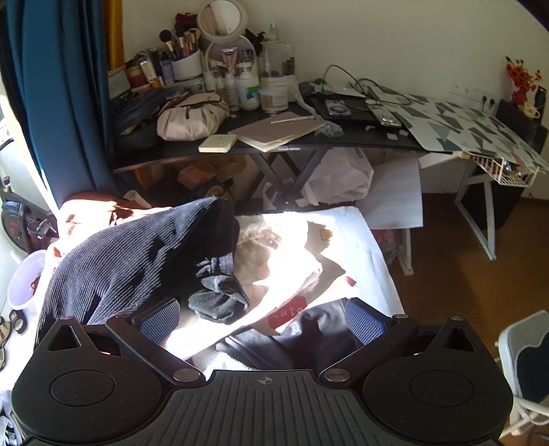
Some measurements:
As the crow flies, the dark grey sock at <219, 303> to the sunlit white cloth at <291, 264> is 197 millimetres.
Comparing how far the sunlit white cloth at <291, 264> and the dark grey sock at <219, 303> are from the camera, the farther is the sunlit white cloth.
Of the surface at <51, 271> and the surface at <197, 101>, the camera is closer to the surface at <51, 271>.
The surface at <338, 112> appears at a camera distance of 738 millimetres.
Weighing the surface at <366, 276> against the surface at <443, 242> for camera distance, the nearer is the surface at <366, 276>.
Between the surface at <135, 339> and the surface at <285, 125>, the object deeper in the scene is the surface at <285, 125>.
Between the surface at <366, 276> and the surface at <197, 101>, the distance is 713 millimetres.
